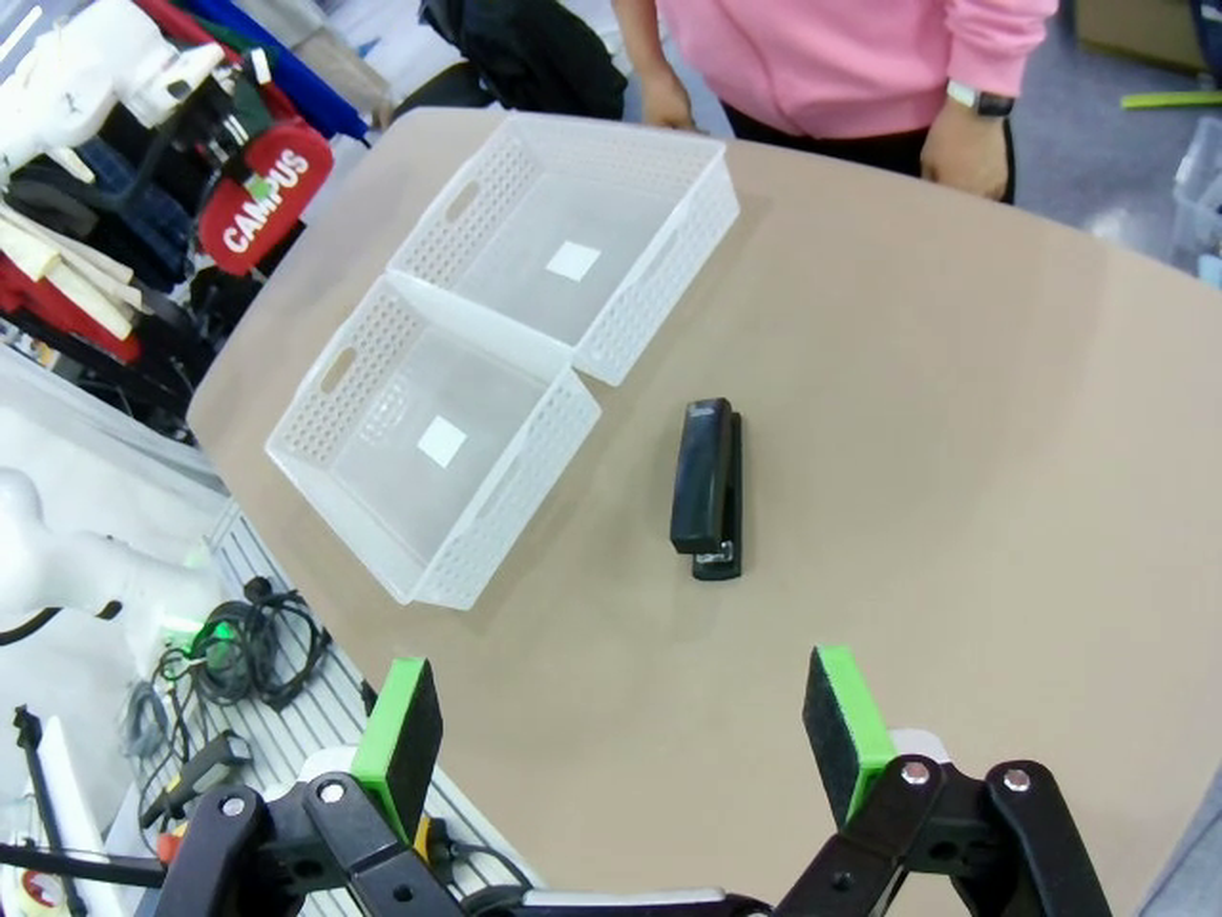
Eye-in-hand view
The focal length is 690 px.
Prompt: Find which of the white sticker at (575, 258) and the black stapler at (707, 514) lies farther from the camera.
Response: white sticker

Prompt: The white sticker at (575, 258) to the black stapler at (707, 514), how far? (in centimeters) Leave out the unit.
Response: 32.8

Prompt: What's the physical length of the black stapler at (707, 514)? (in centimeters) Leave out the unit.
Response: 11.9

